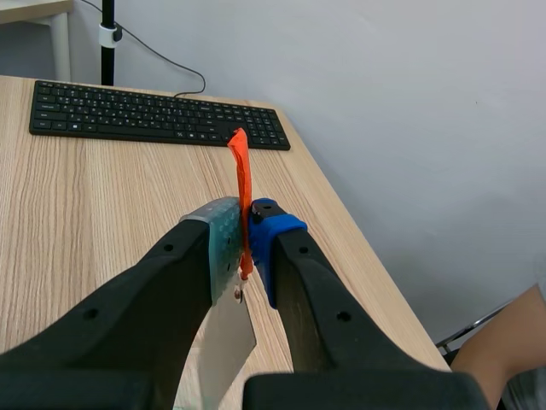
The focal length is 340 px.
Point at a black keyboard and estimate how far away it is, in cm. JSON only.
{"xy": [66, 110], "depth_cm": 49.3}
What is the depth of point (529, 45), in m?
0.555
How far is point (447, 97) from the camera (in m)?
0.639
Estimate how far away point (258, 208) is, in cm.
11.7
